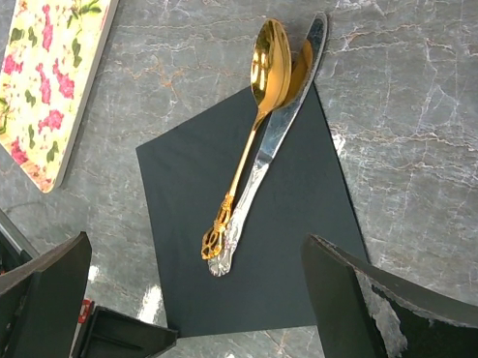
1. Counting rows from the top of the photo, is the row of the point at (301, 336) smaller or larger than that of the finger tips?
larger
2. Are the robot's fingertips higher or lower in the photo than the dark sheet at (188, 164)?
lower
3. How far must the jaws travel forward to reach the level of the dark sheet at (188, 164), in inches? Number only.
6.9
